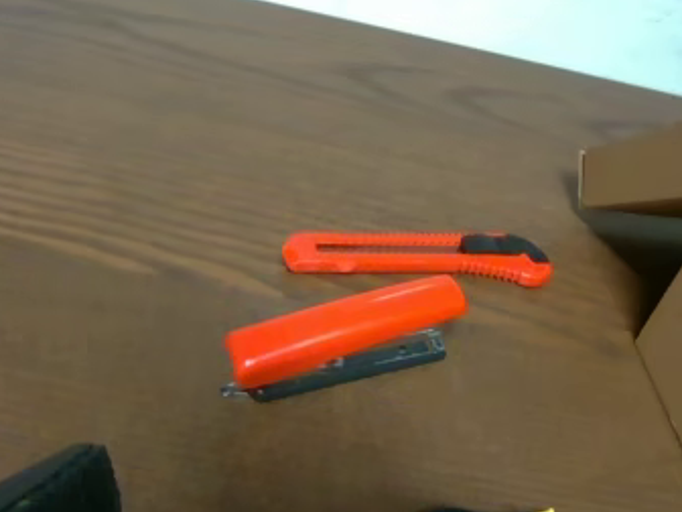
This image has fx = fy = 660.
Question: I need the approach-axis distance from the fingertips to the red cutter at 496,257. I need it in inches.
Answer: 9.9 inches

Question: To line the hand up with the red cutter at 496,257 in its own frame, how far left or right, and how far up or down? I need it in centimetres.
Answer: right by 4.3 centimetres, down by 9.0 centimetres

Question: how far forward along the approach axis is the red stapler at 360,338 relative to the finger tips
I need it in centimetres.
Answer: 15.8 centimetres

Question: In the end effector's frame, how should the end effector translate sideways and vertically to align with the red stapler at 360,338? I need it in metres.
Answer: left by 0.023 metres, down by 0.080 metres

